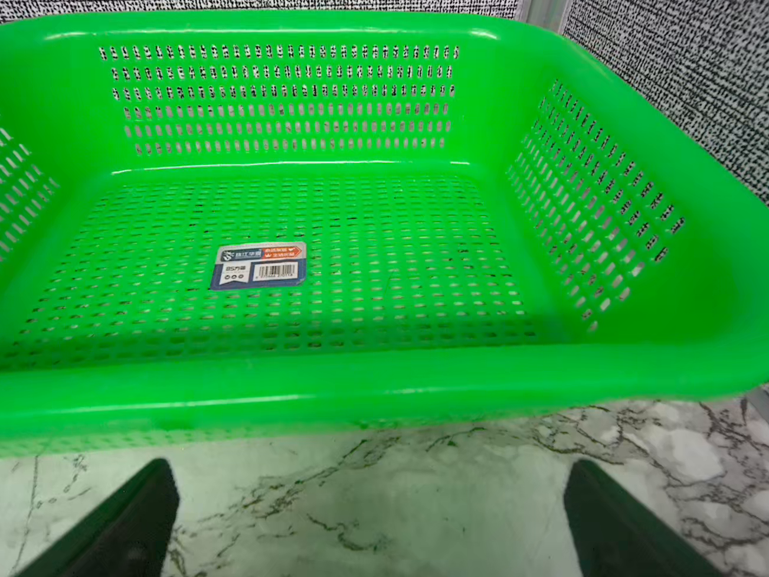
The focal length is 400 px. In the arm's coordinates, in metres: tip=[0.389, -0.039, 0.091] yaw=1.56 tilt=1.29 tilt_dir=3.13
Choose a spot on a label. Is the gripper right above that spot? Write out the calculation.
Label: pixel (256, 265)
Going straight down, the gripper lands at: (375, 575)
Error right in the image ≈ -0.078 m
Error up in the image ≈ 0.143 m
Image right, in the arm's axes = (cos(yaw), sin(yaw)) = (cos(1.56), sin(1.56)) = (0.011, 1.000)
Image up, in the arm's axes = (-sin(yaw), cos(yaw)) = (-1.000, 0.011)
Move = error right * image right + error up * image up = -0.078 * (0.011, 1.000) + 0.143 * (-1.000, 0.011) = (-0.144, -0.076) m
Target = tip + move = (0.389, -0.039) + (-0.144, -0.076) = (0.245, -0.115) m
Length of the move = sqrt((-0.144)^2 + (-0.076)^2) = 0.163 m
Lined up (within 0.02 m)? 0.163 >= 0.02, so no
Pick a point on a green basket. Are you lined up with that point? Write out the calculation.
Green basket: pixel (543, 263)
Going straight down, the gripper lands at: (375, 575)
Error right in the image ≈ 0.101 m
Error up in the image ≈ 0.147 m
Image right, in the arm's axes = (cos(yaw), sin(yaw)) = (cos(1.56), sin(1.56)) = (0.011, 1.000)
Image up, in the arm's axes = (-sin(yaw), cos(yaw)) = (-1.000, 0.011)
Move = error right * image right + error up * image up = 0.101 * (0.011, 1.000) + 0.147 * (-1.000, 0.011) = (-0.146, 0.103) m
Target = tip + move = (0.389, -0.039) + (-0.146, 0.103) = (0.243, 0.064) m
Length of the move = sqrt((-0.146)^2 + 0.103^2) = 0.179 m
Lined up (within 0.02 m)? 0.179 >= 0.02, so no
